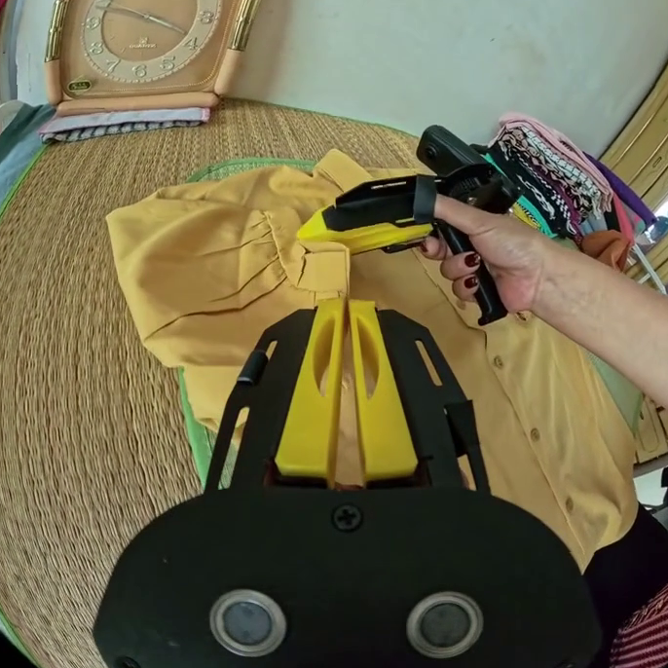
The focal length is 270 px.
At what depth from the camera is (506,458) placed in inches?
9.69

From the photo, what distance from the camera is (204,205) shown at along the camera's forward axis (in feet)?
0.839

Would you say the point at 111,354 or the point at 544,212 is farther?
the point at 544,212

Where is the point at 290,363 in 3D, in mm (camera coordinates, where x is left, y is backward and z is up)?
(15, -91, -10)

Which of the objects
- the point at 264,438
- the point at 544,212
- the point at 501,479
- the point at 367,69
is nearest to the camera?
the point at 264,438

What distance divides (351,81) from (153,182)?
20.85 inches

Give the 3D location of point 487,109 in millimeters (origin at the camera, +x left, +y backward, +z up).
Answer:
(-495, -613, 724)

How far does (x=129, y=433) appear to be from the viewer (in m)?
0.158

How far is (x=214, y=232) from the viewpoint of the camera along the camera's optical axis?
0.250 m

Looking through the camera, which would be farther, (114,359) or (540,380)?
(540,380)

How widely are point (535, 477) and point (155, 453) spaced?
1.227ft

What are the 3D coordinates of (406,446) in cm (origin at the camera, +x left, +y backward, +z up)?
(-1.9, -6.8, -3.0)

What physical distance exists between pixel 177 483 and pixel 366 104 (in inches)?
31.67

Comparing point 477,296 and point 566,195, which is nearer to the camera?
point 477,296

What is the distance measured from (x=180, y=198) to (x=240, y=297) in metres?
0.146

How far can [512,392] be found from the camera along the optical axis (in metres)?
0.294

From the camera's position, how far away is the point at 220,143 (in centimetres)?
35.0

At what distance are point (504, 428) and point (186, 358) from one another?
0.322 m

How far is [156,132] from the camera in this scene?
318 millimetres

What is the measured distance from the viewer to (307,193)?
0.335m

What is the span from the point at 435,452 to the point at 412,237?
0.575ft

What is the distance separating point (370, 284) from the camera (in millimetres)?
299

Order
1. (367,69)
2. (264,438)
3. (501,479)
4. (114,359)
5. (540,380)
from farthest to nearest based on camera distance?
(367,69)
(540,380)
(501,479)
(114,359)
(264,438)
